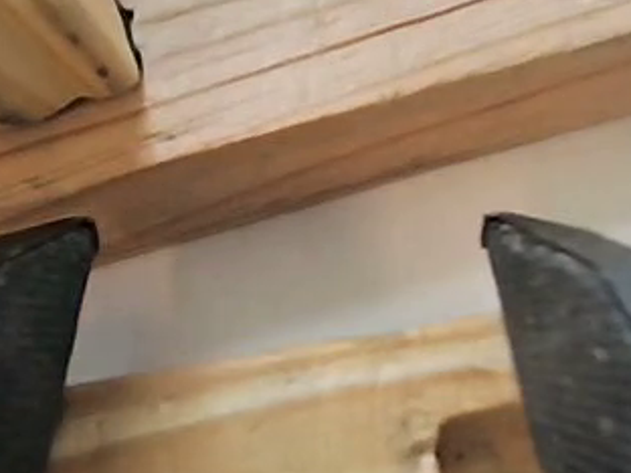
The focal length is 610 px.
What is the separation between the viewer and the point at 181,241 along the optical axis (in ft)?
0.373

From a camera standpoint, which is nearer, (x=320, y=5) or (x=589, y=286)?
(x=589, y=286)

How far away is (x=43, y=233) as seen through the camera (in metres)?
0.088

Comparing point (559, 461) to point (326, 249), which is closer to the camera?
point (559, 461)

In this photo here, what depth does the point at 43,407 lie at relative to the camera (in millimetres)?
83

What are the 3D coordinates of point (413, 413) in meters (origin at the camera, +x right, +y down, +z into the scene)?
(0.014, 0.025, 0.088)

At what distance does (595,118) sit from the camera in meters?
0.120

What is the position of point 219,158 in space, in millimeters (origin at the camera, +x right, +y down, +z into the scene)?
(-15, -12, 96)

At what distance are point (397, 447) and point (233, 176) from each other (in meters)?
0.049

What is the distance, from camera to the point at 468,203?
0.117 meters

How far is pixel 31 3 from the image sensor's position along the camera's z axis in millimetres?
74

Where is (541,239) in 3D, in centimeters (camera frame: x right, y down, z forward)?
(2.9, 0.0, 8.1)

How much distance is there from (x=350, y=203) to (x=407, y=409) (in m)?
0.043

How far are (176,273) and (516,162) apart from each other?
0.069 meters

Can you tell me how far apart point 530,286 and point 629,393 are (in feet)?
0.073

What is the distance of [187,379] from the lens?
0.091 m

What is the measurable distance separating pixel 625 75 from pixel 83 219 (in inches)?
3.82

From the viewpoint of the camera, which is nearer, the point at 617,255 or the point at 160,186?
the point at 617,255

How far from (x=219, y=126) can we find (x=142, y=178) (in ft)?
0.047

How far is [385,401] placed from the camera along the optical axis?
8.9 cm

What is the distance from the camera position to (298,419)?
0.088 metres
